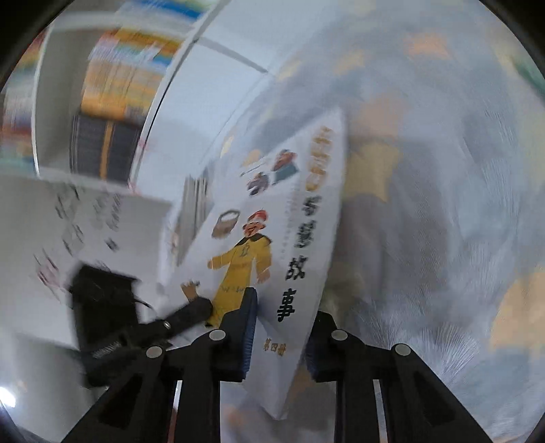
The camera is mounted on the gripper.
[request] Is the spot at pixel (380,263) less than 5 centimeters out from the lens? Write 1 for yes and 0 for no.
[reply] 0
[request] Looking from the camera, how much further away is the spot at pixel (149,85) than the spot at pixel (348,367) in cm? Just the number.
[reply] 31.4
[request] checking depth order, the spot at pixel (267,140) or the spot at pixel (410,232) nearer the camera?
[reply] spot at pixel (410,232)
[request] How far is the spot at pixel (377,259) from where the picture was taken in cm? Just the number.
[reply] 13.4
[request] Please report the distance between the lens and the spot at pixel (354,149). Answer in cm. Just the number.
[reply] 16.5
[request] Next, the distance between the spot at pixel (149,85) and the spot at pixel (354,149). Answer in cm. Just the number.
[reply] 56.5
